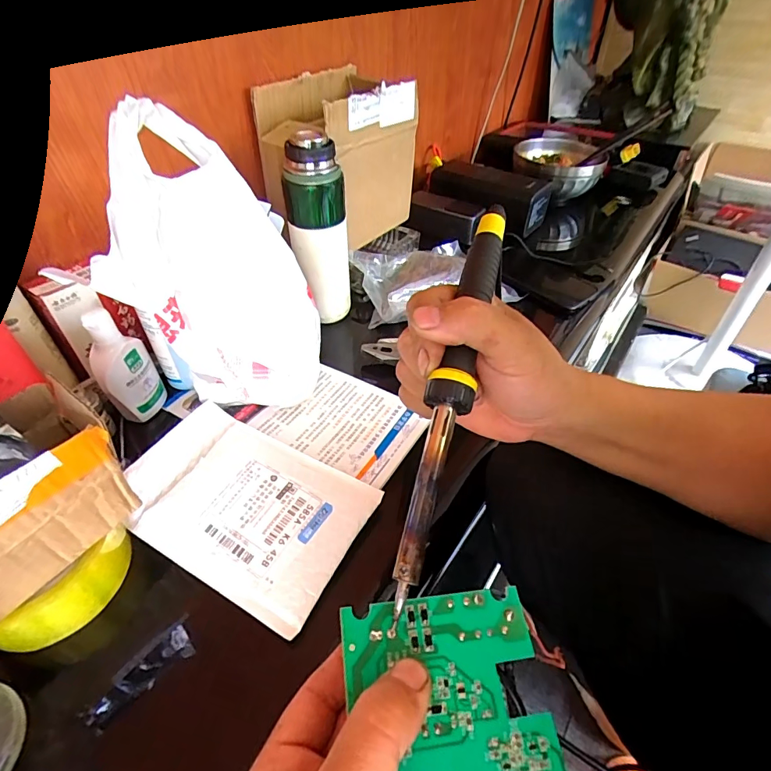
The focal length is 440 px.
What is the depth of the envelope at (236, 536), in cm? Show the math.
Edge pixels: (127, 467), (325, 588)
True span across the view: about 19.4 cm
Span in pixels = sqrt((325 - 127)^2 + (588 - 467)^2) = 232 px
Depth = focal length * true span / span in pixels = 440 * 19.4 / 232 = 36.8 cm
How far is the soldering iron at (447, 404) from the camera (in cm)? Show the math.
Edge pixels: (498, 206), (394, 624)
True span across the view: about 22.6 cm
Span in pixels = sqrt((498 - 394)^2 + (624 - 206)^2) = 431 px
Depth = focal length * true span / span in pixels = 440 * 22.6 / 431 = 23.1 cm
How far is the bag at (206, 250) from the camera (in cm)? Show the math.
Edge pixels: (108, 152), (319, 374)
True span across the view: about 27.5 cm
Span in pixels = sqrt((319 - 108)^2 + (374 - 152)^2) = 306 px
Depth = focal length * true span / span in pixels = 440 * 27.5 / 306 = 39.5 cm
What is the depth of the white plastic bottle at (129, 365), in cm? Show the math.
Edge pixels: (87, 312), (153, 418)
True span across the view: about 11.8 cm
Span in pixels = sqrt((153 - 87)^2 + (418 - 312)^2) = 125 px
Depth = focal length * true span / span in pixels = 440 * 11.8 / 125 = 41.5 cm
